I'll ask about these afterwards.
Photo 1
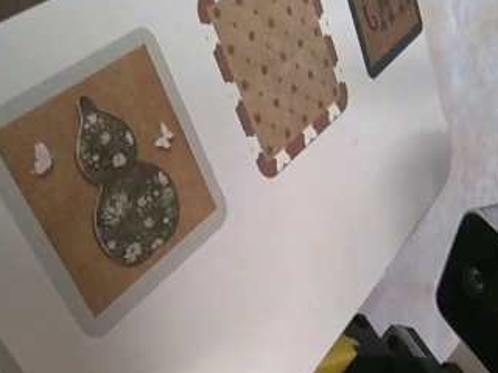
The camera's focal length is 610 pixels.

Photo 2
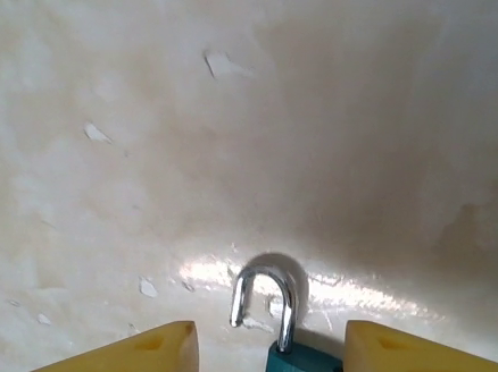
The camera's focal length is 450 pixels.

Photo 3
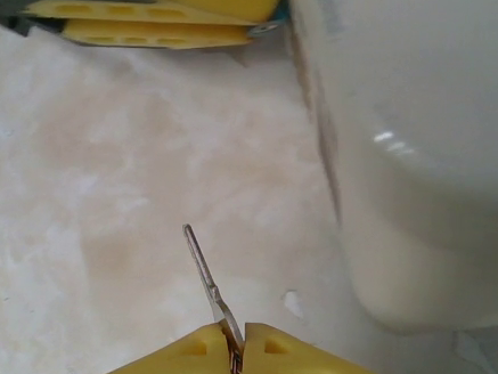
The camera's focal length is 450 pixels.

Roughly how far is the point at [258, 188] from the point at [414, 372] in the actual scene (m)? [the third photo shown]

It comes to 0.079 meters.

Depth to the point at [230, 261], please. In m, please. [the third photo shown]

The point at [230, 261] sits about 0.161 meters away.

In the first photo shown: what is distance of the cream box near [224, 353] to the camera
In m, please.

Estimated at 0.117 meters.

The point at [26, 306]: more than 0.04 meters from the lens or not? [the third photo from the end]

Yes.

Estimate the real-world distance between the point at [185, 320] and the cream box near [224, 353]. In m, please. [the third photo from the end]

Close to 0.013 meters.

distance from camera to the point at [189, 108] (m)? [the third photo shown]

About 0.199 meters.

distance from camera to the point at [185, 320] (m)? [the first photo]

Roughly 0.110 meters from the viewpoint.

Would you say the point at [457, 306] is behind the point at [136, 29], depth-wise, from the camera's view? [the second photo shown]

No.

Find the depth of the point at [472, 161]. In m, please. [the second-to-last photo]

Close to 0.103 meters.

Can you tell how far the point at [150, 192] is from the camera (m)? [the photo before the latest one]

The camera is 0.144 meters from the point at [150, 192].

